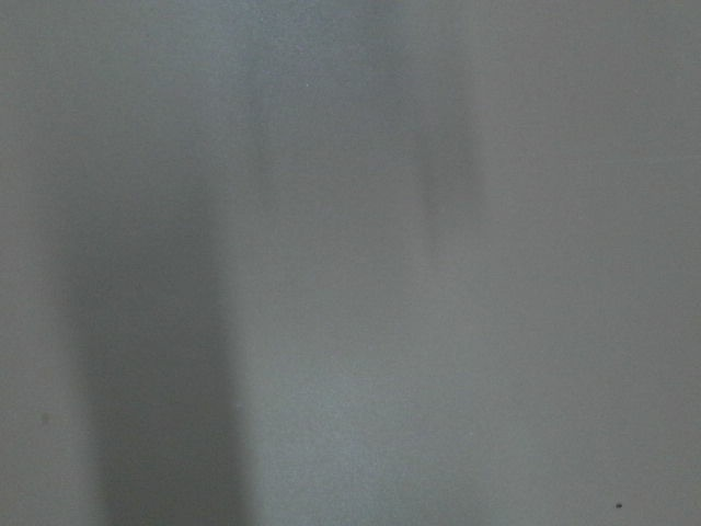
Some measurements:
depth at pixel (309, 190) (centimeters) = 31.9
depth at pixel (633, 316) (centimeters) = 33.2
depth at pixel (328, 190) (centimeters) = 32.0
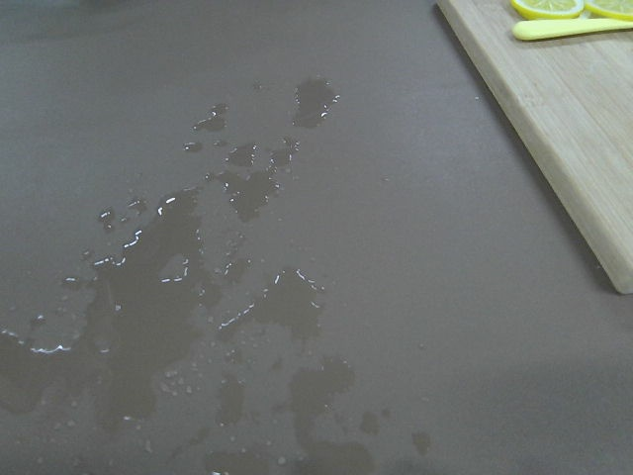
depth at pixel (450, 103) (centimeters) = 34.0
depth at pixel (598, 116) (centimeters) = 29.9
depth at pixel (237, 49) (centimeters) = 39.6
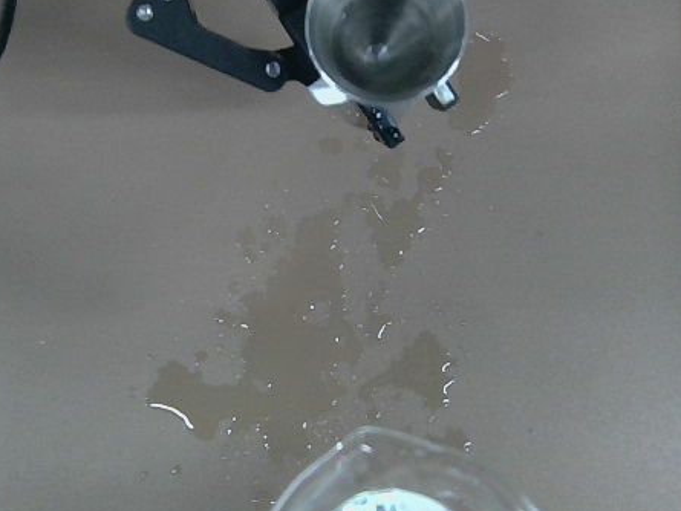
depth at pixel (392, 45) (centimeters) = 23.1
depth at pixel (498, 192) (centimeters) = 42.0
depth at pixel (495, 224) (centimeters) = 41.8
